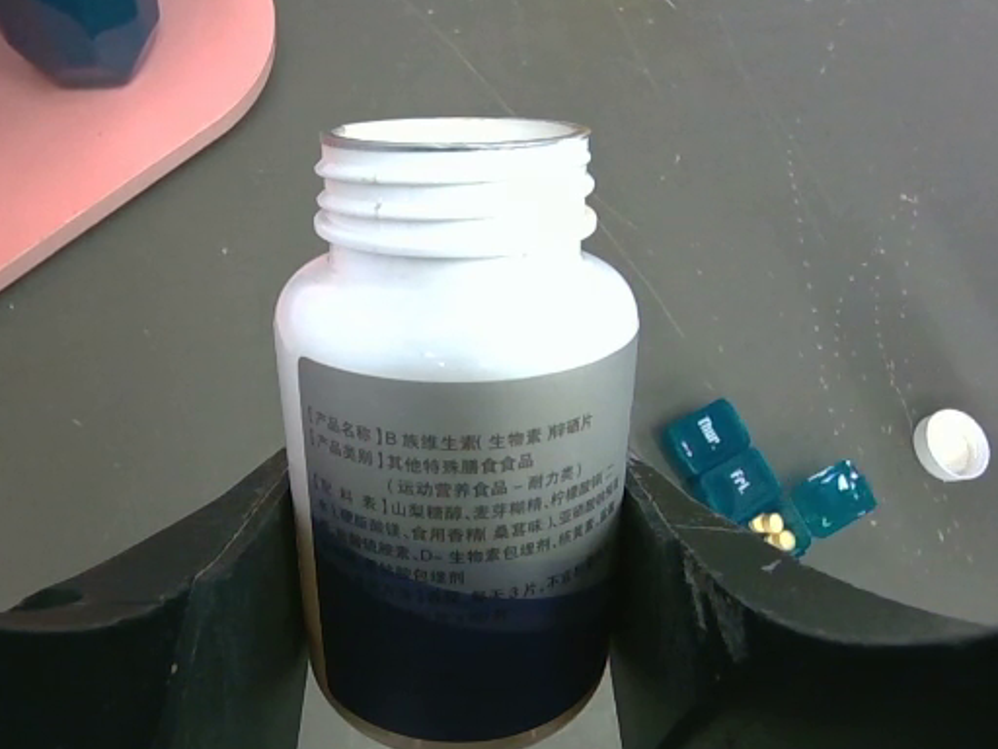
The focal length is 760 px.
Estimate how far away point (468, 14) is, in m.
0.48
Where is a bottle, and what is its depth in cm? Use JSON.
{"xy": [455, 346], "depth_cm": 9.2}
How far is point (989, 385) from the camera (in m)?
0.46
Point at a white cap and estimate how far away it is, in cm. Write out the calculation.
Location: (948, 439)
Edge pixels: (952, 410), (952, 480)
Apparent size = 480 - 410 = 70 px
True size ≈ 4.0 cm
Depth = focal length * true size / apparent size = 760 * 4.0 / 70 = 43.4 cm
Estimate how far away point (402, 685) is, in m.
0.11
